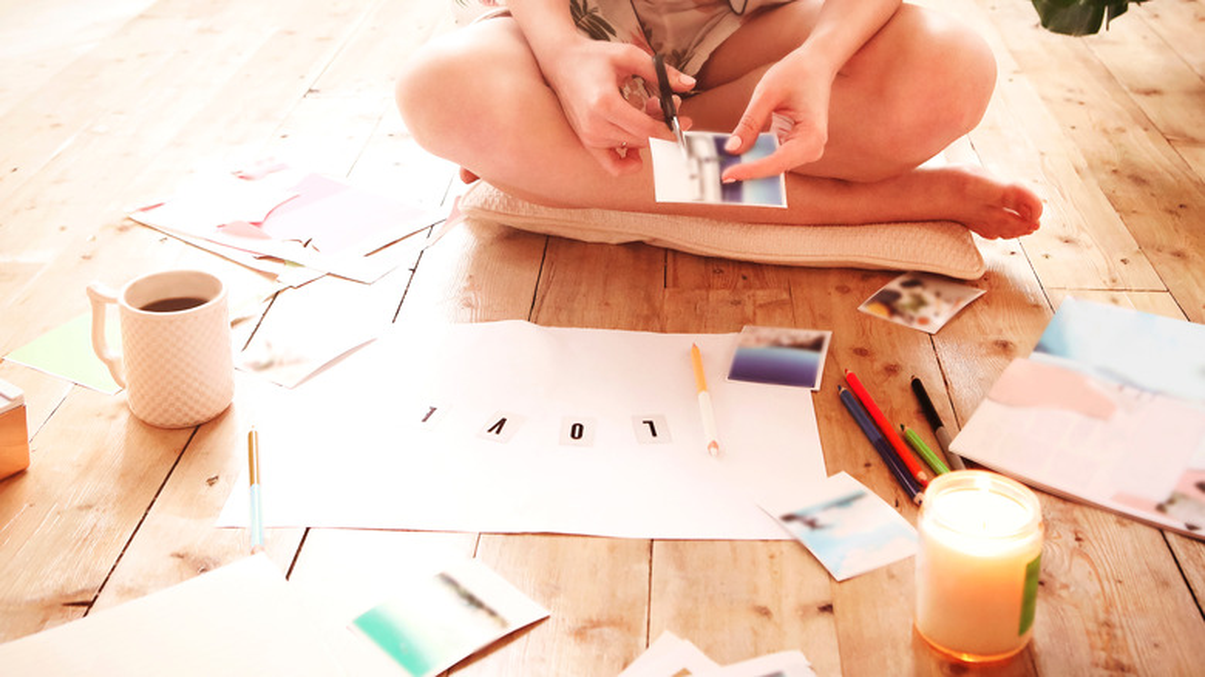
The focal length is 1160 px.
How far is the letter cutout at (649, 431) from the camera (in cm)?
123.5
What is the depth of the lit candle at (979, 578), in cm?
90.8
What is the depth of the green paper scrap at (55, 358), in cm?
138.5
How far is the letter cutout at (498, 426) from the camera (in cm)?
123.9
